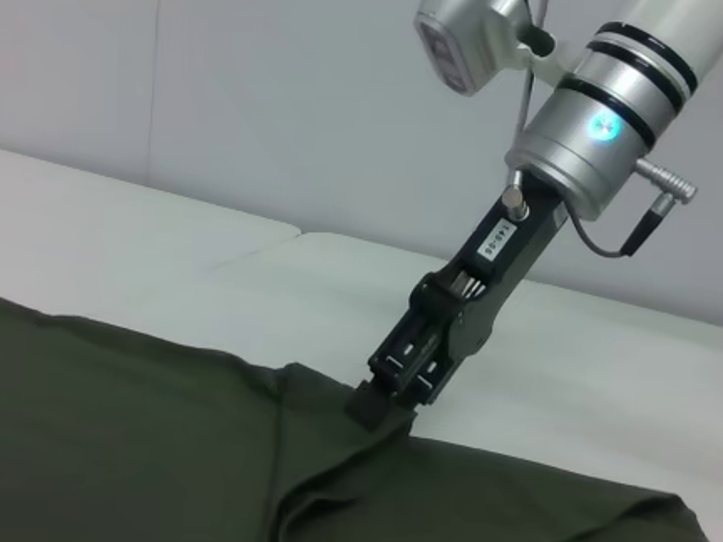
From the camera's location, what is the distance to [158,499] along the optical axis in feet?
1.478

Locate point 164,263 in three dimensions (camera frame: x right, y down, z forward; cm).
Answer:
(-15.0, -0.6, 77.2)

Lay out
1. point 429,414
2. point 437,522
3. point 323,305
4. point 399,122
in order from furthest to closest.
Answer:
point 399,122 → point 323,305 → point 429,414 → point 437,522

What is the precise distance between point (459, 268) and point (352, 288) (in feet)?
0.917

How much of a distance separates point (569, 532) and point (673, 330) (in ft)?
1.189

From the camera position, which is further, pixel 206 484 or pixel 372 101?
pixel 372 101

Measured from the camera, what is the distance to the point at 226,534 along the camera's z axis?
432 millimetres

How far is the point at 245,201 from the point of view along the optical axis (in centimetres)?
96.3

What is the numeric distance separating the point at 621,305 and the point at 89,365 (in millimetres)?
447

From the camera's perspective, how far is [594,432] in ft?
1.932

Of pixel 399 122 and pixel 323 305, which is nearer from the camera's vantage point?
pixel 323 305

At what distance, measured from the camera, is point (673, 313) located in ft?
2.731

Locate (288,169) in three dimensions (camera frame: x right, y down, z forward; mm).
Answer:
(-67, -94, 937)

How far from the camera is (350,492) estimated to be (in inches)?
18.76

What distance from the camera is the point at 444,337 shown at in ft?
1.660

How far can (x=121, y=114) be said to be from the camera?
98.9cm

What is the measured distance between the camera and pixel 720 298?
821 mm

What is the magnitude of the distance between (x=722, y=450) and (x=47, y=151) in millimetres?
721

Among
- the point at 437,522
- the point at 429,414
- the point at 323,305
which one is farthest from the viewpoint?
the point at 323,305

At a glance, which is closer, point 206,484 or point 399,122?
point 206,484

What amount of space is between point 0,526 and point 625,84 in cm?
34.5

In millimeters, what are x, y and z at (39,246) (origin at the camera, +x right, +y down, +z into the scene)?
(-246, -19, 769)

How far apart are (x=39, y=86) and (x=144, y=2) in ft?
0.502
